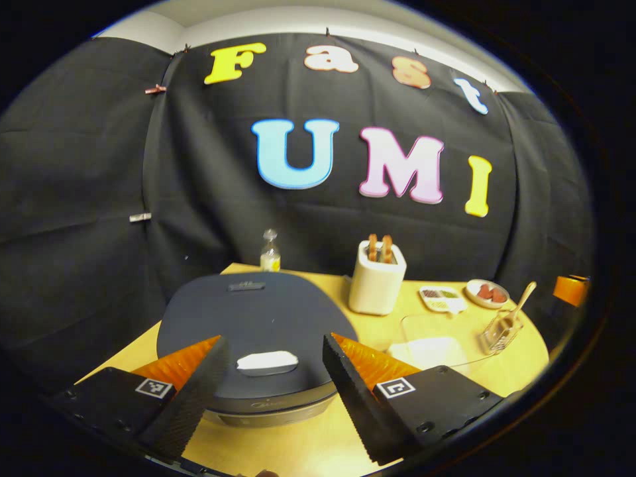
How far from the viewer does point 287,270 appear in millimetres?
811

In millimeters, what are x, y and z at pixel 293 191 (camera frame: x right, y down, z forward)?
(-84, -194, 751)

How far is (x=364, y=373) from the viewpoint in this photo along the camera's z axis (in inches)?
3.47

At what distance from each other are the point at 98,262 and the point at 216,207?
53.4 cm

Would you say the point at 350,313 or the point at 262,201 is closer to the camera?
the point at 350,313

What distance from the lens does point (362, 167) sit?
0.726 m

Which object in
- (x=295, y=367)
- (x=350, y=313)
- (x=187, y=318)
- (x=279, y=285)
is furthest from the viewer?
(x=350, y=313)

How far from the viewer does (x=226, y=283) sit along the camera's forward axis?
28.5 centimetres

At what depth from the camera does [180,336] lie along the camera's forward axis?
0.167 meters

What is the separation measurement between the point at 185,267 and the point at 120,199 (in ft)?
1.446

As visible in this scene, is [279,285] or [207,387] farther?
[279,285]

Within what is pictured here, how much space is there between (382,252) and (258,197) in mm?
494

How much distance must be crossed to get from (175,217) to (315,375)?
0.847 metres

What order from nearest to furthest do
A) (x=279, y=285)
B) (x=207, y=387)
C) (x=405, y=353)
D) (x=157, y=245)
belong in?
(x=207, y=387)
(x=279, y=285)
(x=405, y=353)
(x=157, y=245)

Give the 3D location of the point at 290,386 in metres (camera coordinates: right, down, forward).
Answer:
(-0.016, 0.140, 0.135)

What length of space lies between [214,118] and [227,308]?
86.3 centimetres

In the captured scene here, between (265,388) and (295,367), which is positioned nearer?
(265,388)

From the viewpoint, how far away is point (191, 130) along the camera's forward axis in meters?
0.658

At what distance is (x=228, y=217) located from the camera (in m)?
0.752

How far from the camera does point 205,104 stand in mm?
651

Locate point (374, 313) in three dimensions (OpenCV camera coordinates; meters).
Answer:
(0.158, 0.223, 0.520)

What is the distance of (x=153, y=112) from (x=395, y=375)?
1205mm

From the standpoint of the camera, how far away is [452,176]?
692mm
